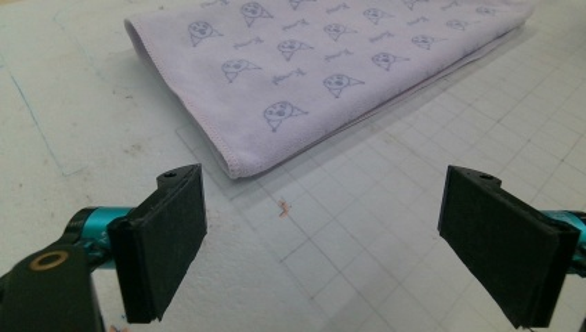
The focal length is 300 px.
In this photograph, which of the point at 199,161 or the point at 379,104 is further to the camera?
the point at 379,104

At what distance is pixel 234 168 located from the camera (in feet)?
0.57

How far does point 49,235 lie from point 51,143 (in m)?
0.07

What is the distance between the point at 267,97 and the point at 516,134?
18.8cm

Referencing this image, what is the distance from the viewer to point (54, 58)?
252 mm

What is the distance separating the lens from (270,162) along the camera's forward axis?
185mm

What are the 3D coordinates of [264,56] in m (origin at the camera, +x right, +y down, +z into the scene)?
(-0.023, -0.090, 0.246)

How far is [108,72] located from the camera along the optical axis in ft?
0.80

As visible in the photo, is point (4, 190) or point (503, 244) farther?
point (4, 190)

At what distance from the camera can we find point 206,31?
10.14 inches

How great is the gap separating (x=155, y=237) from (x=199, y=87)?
16.9cm

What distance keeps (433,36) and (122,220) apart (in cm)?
29.7

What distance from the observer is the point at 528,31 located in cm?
32.3

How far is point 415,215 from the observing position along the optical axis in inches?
7.03

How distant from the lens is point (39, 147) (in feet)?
0.64

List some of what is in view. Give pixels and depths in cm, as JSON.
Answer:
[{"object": "folded towel", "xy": [325, 76], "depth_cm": 23.1}]

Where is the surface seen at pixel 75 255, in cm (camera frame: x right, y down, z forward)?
(-4.6, 1.9, 6.2)
